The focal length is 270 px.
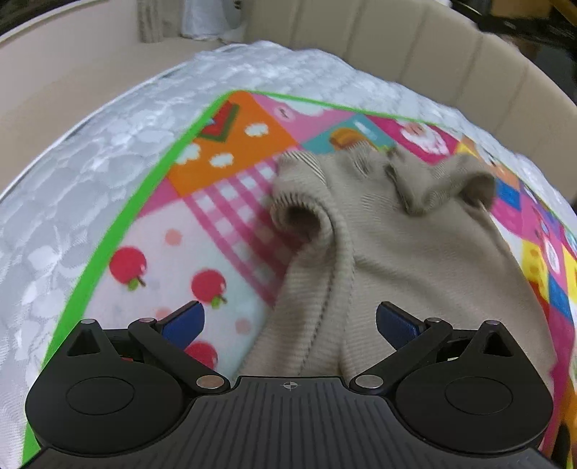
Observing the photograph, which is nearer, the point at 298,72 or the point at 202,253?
the point at 202,253

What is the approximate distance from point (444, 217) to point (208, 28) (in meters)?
1.520

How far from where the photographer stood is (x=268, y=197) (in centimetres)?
28.2

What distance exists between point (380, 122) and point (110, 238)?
480 mm

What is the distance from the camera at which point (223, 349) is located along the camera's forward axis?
19.1 centimetres

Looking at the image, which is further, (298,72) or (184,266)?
(298,72)

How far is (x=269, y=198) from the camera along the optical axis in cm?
28.2

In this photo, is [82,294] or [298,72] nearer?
[82,294]

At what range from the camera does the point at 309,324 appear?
15.0 centimetres

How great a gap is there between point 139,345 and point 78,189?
12.17 inches

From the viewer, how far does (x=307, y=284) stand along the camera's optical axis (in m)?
0.166

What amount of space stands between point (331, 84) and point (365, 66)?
0.903 feet

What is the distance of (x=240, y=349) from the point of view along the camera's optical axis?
0.645ft

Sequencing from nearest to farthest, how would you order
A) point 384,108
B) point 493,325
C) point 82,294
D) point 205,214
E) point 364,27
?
1. point 493,325
2. point 82,294
3. point 205,214
4. point 384,108
5. point 364,27

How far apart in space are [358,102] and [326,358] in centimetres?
54.4

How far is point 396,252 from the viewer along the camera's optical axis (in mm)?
281

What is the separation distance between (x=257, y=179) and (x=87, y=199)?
216mm

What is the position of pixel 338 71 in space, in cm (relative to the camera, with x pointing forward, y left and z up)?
(65.0, -14.0, 47.2)

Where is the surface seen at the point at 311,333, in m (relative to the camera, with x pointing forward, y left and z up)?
(0.148, -0.013, -0.053)

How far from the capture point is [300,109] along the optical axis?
0.385m

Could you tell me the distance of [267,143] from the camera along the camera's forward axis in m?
0.321

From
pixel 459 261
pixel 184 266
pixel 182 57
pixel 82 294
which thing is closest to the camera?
pixel 82 294

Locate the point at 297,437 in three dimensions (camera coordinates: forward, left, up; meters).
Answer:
(0.044, -0.002, -0.039)
